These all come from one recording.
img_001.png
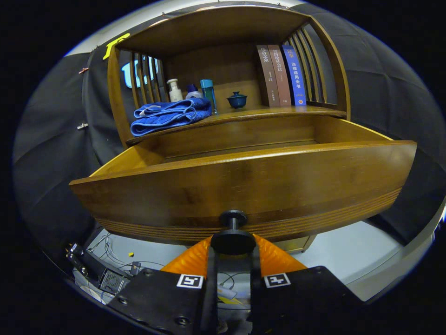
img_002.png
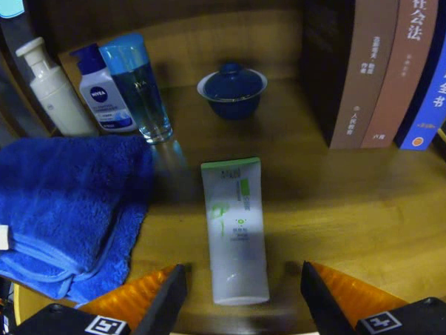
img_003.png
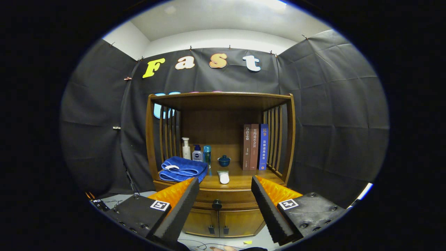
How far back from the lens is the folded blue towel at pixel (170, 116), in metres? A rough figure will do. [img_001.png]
0.30 meters.
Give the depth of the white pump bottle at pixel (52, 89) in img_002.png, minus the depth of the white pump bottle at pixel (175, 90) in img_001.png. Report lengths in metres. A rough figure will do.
-0.24 meters.
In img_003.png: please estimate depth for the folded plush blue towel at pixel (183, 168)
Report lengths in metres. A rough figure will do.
0.42 meters.
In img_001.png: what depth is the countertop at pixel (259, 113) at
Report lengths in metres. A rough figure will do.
0.29 meters.
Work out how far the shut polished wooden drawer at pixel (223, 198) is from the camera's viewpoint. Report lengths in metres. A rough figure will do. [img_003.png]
0.35 meters.
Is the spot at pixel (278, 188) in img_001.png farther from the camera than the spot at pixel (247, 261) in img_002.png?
No.
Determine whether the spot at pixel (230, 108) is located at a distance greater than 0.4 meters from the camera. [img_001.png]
Yes.
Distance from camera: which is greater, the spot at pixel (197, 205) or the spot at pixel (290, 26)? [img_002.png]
The spot at pixel (290, 26).
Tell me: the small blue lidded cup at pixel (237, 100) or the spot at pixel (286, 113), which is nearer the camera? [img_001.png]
The spot at pixel (286, 113).
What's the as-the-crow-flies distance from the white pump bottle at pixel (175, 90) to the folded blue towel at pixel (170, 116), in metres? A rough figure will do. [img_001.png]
0.25 meters.
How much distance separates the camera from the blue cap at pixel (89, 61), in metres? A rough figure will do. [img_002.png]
0.21 meters.
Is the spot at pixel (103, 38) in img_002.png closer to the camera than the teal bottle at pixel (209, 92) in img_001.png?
Yes.
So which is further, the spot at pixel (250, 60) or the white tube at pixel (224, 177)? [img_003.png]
The spot at pixel (250, 60).
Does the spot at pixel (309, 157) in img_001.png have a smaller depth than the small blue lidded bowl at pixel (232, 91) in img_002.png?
Yes.
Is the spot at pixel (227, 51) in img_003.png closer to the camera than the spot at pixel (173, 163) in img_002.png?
No.
